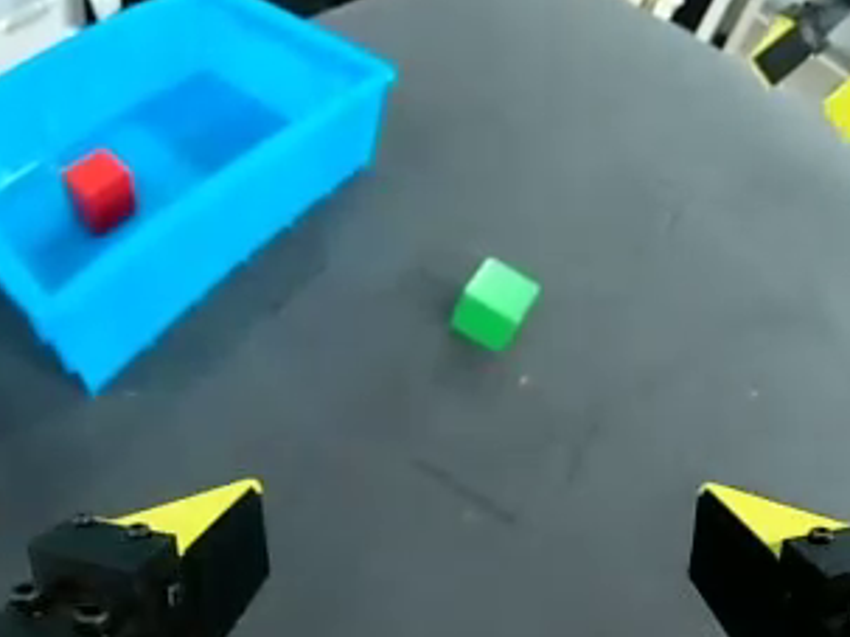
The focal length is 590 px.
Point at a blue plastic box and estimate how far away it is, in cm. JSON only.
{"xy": [239, 113], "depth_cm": 35.9}
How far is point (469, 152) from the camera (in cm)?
40.0
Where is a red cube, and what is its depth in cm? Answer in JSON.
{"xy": [102, 189], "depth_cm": 25.3}
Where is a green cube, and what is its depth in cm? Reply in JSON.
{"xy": [500, 296], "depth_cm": 28.7}
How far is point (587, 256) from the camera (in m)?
0.37
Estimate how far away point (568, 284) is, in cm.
34.5
